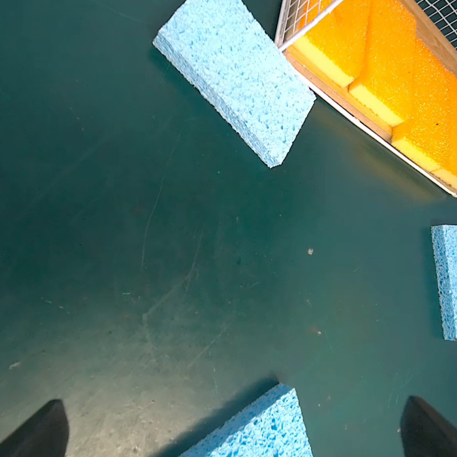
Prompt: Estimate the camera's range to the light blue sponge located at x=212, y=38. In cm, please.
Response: 23

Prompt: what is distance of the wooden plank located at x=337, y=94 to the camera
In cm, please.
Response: 29

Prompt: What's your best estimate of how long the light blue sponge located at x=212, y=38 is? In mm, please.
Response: 115

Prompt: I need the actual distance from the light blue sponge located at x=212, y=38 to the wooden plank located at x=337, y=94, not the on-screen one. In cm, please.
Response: 12

